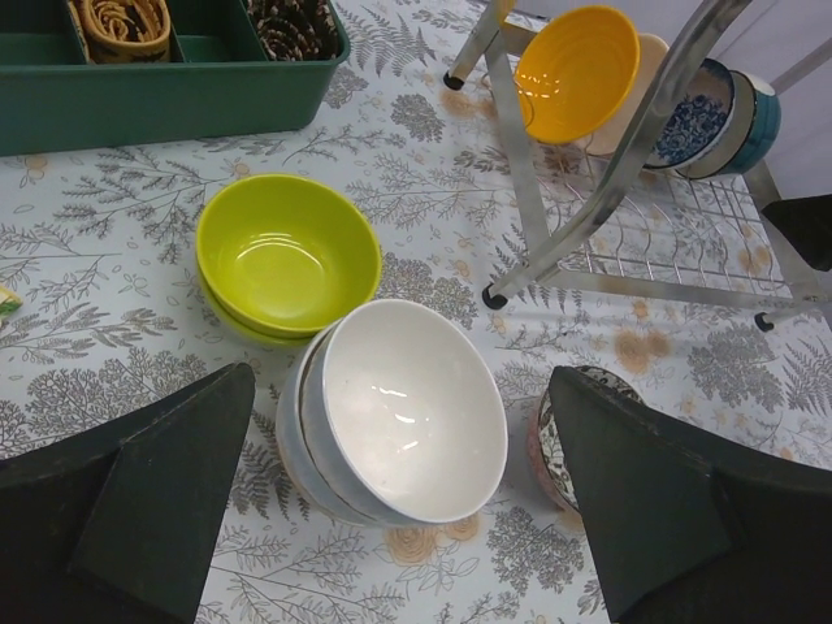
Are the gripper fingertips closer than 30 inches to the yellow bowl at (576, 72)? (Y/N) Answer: Y
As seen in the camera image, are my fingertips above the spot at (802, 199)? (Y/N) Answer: N
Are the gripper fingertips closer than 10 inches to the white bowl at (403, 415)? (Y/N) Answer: Y
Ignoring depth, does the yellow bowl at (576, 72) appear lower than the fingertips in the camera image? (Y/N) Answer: N
